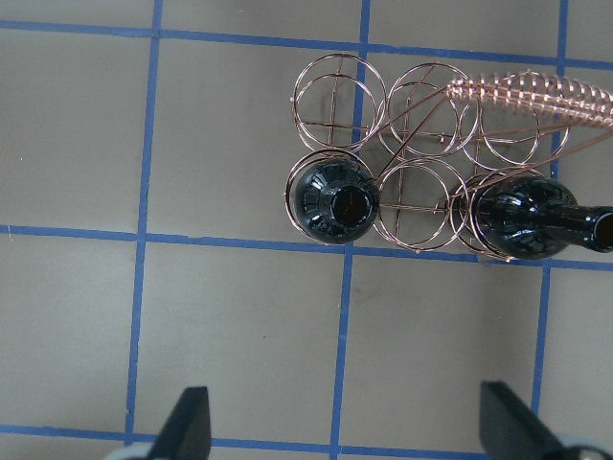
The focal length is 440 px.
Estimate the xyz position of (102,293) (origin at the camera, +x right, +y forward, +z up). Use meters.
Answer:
(-0.246, 0.520, -0.078)

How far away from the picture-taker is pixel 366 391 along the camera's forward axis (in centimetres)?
52.6

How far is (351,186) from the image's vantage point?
0.868 ft

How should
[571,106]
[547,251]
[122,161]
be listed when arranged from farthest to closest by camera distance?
1. [122,161]
2. [547,251]
3. [571,106]

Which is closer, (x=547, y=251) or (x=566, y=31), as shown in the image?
(x=547, y=251)

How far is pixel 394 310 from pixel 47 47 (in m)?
0.510

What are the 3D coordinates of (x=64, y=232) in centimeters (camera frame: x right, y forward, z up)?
(-29.0, 51.8, -0.6)

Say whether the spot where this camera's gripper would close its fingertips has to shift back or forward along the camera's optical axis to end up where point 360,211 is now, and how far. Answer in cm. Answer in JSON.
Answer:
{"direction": "forward", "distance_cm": 10.7}

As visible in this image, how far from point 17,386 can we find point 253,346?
0.929 feet

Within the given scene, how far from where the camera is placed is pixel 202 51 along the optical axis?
51.5 cm

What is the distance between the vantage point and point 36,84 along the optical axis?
20.22 inches

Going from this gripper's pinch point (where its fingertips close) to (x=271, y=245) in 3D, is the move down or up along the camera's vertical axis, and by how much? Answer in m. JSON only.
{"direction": "up", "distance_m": 0.038}

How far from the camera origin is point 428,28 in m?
0.519

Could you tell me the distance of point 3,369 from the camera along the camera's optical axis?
519mm

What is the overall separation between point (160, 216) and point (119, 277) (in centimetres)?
8.7

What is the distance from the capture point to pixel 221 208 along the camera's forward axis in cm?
52.0

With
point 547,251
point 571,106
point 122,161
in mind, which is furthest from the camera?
point 122,161

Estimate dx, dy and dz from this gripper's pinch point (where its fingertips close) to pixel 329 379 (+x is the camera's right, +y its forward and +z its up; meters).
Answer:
(0.010, 0.366, -0.121)

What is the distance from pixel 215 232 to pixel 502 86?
1.260 ft

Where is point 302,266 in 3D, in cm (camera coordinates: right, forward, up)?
(-1.2, 52.2, -4.7)

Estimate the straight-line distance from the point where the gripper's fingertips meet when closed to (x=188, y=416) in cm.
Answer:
5.9

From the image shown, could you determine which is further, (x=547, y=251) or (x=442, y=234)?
(x=442, y=234)

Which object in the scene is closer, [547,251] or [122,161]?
[547,251]

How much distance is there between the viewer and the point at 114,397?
522 millimetres

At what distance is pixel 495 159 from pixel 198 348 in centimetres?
41.5

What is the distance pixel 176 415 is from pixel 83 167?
471mm

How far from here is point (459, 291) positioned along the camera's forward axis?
1.723 ft
